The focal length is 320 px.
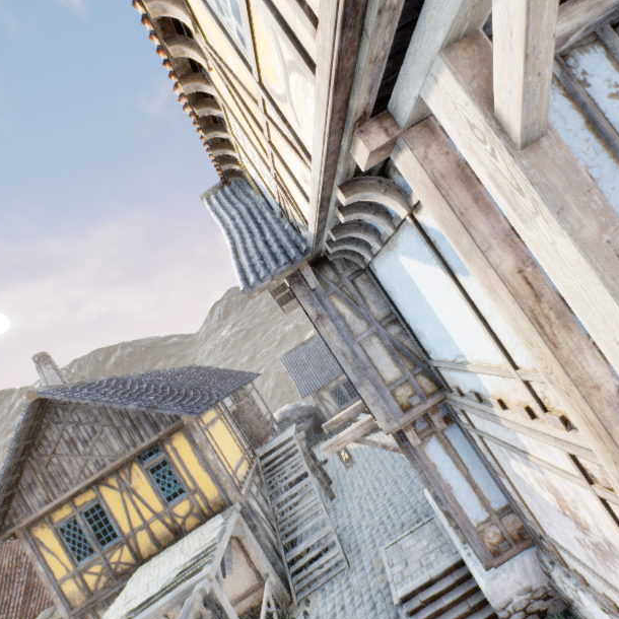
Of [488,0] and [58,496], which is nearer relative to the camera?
[488,0]

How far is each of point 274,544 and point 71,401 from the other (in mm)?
7535

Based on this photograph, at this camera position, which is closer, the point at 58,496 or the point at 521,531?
the point at 521,531

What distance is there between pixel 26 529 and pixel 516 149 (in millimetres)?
14169

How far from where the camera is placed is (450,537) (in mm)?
6777

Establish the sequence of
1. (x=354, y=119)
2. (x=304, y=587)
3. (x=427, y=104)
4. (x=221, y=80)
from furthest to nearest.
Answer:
(x=304, y=587) > (x=221, y=80) > (x=354, y=119) > (x=427, y=104)

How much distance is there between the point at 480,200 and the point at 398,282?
215 centimetres

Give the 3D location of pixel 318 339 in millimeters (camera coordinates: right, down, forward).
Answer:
(641, 2171, 23222)

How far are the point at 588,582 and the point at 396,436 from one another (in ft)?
10.3

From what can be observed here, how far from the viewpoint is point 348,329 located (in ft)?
17.0

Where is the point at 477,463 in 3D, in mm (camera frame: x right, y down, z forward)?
(2892, 2648, 5501)

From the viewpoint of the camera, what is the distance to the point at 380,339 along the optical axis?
203 inches

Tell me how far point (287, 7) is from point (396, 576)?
898 cm

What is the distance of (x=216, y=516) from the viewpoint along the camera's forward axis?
30.4 ft

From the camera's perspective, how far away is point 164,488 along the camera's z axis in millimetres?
9714

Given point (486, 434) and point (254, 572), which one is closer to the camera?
point (486, 434)

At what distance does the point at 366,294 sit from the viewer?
520 centimetres

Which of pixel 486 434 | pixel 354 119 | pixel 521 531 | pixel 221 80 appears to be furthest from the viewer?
pixel 521 531

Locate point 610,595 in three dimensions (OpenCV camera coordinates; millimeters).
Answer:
(3666, 3481, 3847)

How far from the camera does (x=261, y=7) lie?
1972mm

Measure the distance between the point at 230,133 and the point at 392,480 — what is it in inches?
469

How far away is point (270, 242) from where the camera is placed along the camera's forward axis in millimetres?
5334

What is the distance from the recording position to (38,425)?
957cm
